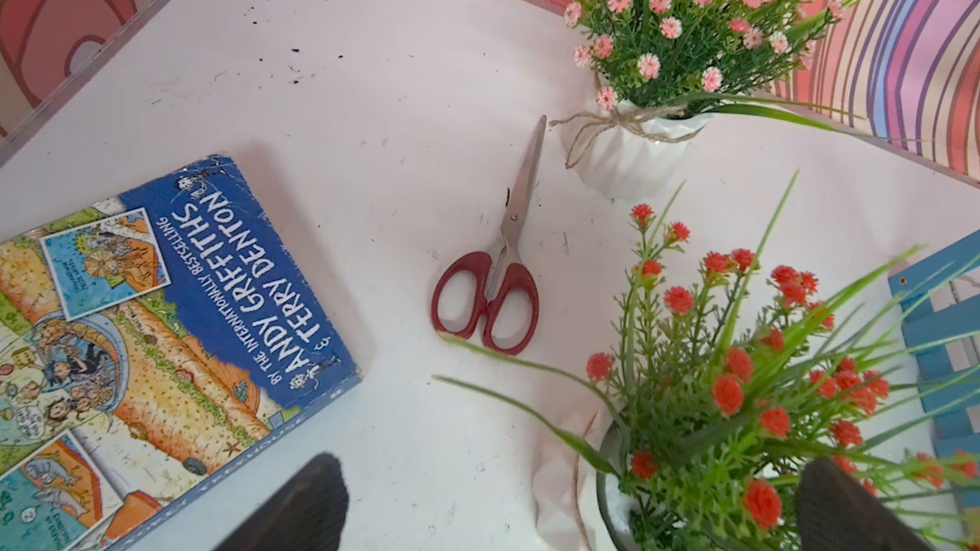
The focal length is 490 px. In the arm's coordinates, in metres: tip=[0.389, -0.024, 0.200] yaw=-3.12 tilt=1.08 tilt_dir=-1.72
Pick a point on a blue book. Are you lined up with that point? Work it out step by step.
Blue book: at (70, 350)
Where the gripper would land if lowered straight down: (449, 526)
Error right in the picture ≈ -0.171 m
Error up in the picture ≈ 0.058 m
Picture right, in the arm's axes = (cos(yaw), sin(yaw)) = (cos(-3.12), sin(-3.12)) = (-1.000, -0.022)
Picture up, in the arm's axes = (-sin(yaw), cos(yaw)) = (0.022, -1.000)
Move = error right × picture right + error up × picture up = -0.171 × (-1.000, -0.022) + 0.058 × (0.022, -1.000) = (0.172, -0.054) m
New position = tip + move = (0.389, -0.024) + (0.172, -0.054) = (0.561, -0.078) m
Distance to move = √(0.172² + (-0.054)²) = 0.180 m
Lined up (within 0.02 m)? 0.180 ≥ 0.02, so no
